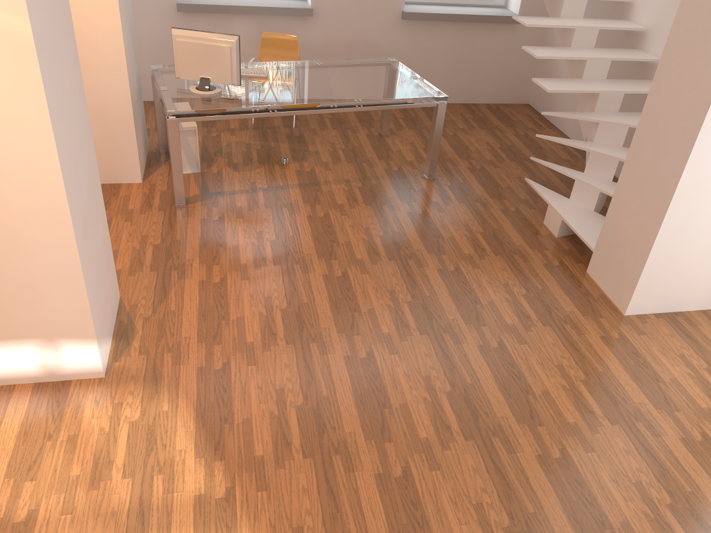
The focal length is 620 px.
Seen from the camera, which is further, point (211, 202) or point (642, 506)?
point (211, 202)

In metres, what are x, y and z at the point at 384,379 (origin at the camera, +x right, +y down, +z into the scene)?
(0.16, 0.61, 3.33)

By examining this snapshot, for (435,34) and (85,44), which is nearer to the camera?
(85,44)

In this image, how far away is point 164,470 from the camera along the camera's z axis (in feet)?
9.04

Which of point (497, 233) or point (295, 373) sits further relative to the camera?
point (497, 233)

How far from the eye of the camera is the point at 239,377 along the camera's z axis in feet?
10.7

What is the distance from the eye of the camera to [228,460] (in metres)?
2.83

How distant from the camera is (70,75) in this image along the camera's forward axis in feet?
9.10

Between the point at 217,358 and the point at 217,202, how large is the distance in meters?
1.79

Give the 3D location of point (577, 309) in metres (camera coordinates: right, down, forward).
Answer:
(1.44, 0.28, 4.00)

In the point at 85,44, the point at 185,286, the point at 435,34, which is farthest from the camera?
the point at 435,34

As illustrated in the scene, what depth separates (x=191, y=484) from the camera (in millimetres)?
2705

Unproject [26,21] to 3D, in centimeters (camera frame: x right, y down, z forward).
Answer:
(-118, -88, 221)

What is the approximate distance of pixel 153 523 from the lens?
2539 mm

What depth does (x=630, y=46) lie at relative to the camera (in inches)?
217

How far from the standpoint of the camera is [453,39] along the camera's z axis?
6776 mm

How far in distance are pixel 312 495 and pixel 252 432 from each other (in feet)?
1.50

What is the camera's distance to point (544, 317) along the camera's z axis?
3.90 metres

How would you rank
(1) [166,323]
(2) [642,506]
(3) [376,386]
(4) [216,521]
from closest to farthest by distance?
(4) [216,521] < (2) [642,506] < (3) [376,386] < (1) [166,323]

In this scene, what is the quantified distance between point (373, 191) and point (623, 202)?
2.01 m

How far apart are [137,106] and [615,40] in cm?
432

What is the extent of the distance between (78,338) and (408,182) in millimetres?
3165

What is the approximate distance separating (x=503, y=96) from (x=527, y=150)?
1398 mm
